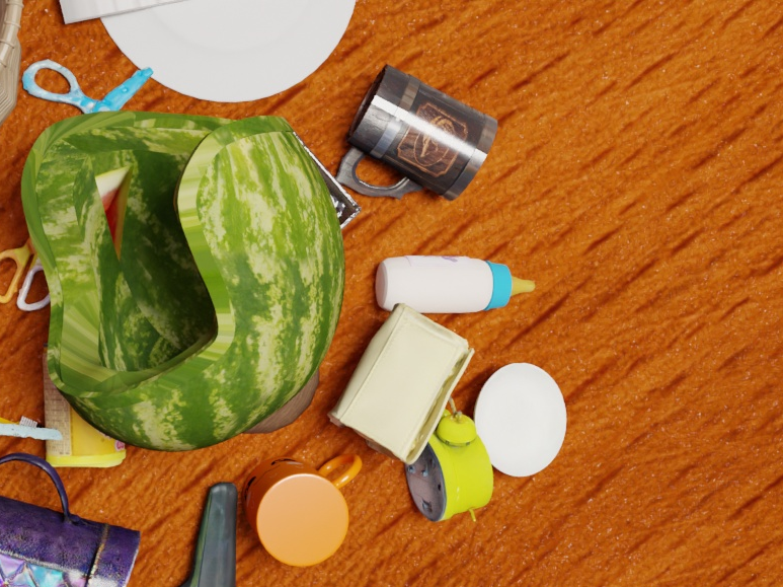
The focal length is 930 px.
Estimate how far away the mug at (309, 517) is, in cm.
80.8
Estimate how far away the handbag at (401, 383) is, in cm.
80.8
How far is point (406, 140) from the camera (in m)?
0.78
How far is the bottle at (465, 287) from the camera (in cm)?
84.2
